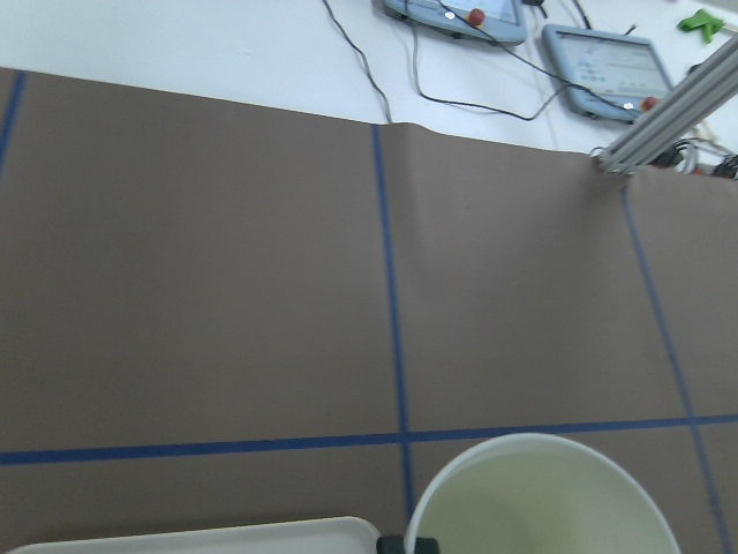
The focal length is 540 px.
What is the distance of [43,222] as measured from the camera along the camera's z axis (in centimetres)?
50.4

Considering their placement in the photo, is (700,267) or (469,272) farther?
(700,267)

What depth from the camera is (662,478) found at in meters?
0.623

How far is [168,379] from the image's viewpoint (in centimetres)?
48.4

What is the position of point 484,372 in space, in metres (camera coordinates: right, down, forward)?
(0.129, 0.103, 0.601)

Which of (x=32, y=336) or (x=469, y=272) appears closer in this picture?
(x=32, y=336)

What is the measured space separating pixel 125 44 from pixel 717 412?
0.942m

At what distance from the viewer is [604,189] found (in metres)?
0.804

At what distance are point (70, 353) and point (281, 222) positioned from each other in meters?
0.243

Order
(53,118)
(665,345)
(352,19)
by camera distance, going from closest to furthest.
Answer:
(53,118) < (665,345) < (352,19)

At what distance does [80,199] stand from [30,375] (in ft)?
0.583

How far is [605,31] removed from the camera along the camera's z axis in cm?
119.8

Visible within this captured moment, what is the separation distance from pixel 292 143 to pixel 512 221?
0.994 feet

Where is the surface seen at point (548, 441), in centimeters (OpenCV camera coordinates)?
(6.7, 6.1, 20.3)

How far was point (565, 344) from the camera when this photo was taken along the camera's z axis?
657 mm

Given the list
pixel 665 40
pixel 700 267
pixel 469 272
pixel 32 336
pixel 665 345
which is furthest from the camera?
pixel 665 40

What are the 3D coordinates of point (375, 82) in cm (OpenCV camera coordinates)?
(0.9, -32.8, 89.1)

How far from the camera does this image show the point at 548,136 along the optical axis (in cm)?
98.8

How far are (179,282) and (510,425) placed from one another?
37.9 centimetres

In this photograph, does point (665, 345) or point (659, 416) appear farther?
point (665, 345)

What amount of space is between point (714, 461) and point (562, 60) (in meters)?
0.762

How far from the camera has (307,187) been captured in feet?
2.045

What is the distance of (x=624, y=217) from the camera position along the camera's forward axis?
0.793 metres
